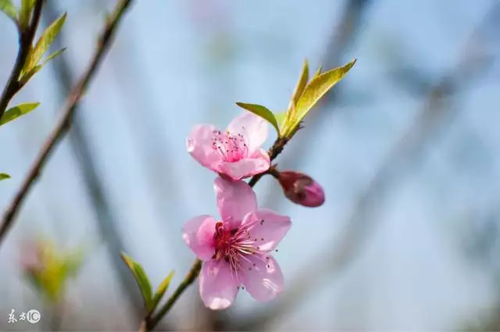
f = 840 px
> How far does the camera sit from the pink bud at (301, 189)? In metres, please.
0.254m.
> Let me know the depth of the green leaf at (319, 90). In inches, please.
9.5in.
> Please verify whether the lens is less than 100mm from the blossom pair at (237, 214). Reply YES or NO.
NO.
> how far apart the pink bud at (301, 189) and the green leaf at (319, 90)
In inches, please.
1.3in.
